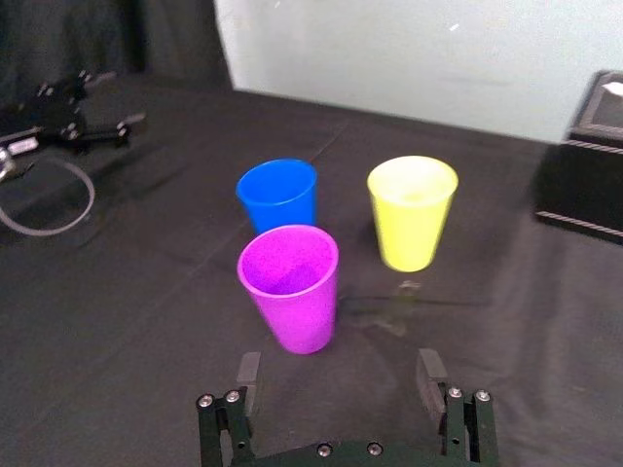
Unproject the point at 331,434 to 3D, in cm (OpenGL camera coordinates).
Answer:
(1.0, -12.4, -24.3)

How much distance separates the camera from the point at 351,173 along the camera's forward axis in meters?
0.45

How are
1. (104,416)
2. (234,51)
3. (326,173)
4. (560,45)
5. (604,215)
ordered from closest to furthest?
(104,416) → (604,215) → (326,173) → (560,45) → (234,51)

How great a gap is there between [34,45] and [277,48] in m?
0.49

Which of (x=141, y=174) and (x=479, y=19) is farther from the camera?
(x=479, y=19)

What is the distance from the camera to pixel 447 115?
2.547ft

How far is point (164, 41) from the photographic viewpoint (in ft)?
2.84

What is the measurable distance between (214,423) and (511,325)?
232mm

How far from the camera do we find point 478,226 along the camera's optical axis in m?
0.36

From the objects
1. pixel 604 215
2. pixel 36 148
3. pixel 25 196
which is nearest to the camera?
pixel 604 215

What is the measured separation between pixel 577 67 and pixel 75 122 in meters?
0.71

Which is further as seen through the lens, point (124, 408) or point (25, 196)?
point (25, 196)

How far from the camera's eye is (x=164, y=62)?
2.914 ft

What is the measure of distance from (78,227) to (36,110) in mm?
132

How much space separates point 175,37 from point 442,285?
856 mm

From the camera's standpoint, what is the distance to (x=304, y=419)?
252mm

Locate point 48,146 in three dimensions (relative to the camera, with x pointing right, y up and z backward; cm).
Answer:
(-25.9, 9.1, -36.8)

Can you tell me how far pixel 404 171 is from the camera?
0.32 meters

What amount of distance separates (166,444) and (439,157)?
1.296 ft

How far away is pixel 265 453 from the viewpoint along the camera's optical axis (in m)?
0.24

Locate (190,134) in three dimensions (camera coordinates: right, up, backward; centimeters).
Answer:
(-18.9, 15.8, -57.7)

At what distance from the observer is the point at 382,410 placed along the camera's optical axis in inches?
9.85

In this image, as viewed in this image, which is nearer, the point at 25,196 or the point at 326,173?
the point at 326,173
